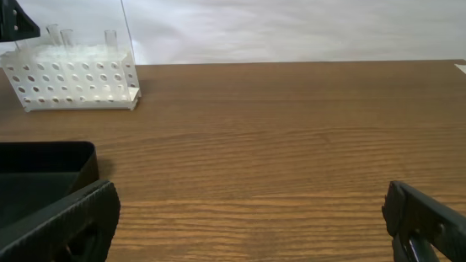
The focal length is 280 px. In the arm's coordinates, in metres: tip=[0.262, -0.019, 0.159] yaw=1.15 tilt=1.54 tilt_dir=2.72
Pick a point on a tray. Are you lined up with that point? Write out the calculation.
Tray: at (41, 157)
Spot straight below the gripper: below the image
Offset right in the image ≈ -0.250 m
Offset up in the image ≈ 0.179 m
Image right, in the arm's axes = (cos(yaw), sin(yaw)) = (cos(1.15), sin(1.15)) = (0.408, 0.913)
Image up, in the arm's axes = (-sin(yaw), cos(yaw)) = (-0.913, 0.408)
Move = offset right × image right + offset up × image up = -0.250 × (0.408, 0.913) + 0.179 × (-0.913, 0.408) = (-0.265, -0.155) m
New position = tip + move = (0.262, -0.019) + (-0.265, -0.155) = (-0.003, -0.174) m
Length of the move = √((-0.265)² + (-0.155)²) = 0.307 m
Lined up (within 0.02 m)? 0.307 ≥ 0.02, so no
